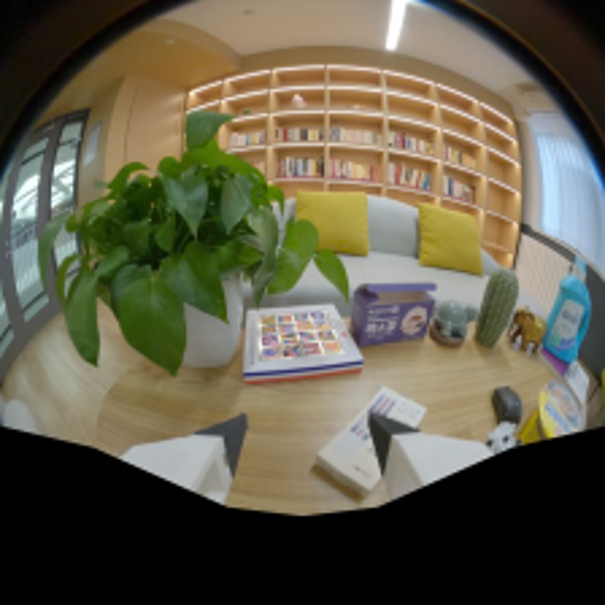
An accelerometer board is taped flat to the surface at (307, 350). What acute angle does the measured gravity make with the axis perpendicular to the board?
around 4°

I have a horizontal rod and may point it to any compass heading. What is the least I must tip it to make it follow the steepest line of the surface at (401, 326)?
around 90°

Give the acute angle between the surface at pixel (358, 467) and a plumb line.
around 89°

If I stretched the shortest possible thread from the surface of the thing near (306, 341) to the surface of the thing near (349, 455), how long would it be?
around 68 mm

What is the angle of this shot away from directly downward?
around 63°

